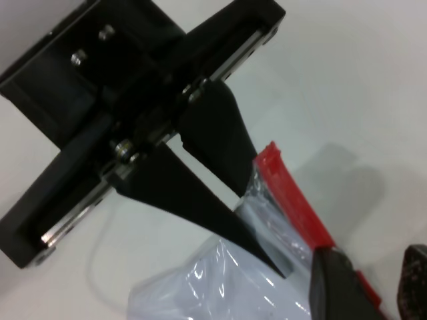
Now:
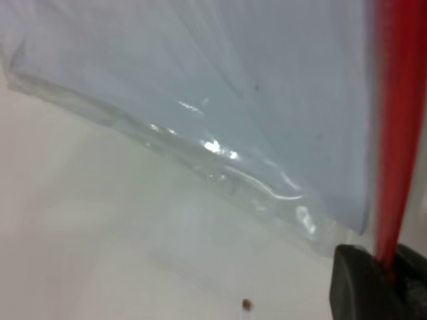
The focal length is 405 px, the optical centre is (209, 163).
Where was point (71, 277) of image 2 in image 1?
out of view
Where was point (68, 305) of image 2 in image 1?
out of view
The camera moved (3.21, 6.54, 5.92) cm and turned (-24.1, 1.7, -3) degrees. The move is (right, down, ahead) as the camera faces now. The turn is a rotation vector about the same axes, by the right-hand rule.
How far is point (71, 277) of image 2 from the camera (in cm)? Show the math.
In image 1: out of view, so can't triangulate
Estimated depth ≈ 19.2 cm
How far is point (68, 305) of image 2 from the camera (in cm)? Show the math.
In image 1: out of view, so can't triangulate
Estimated depth ≈ 19.0 cm
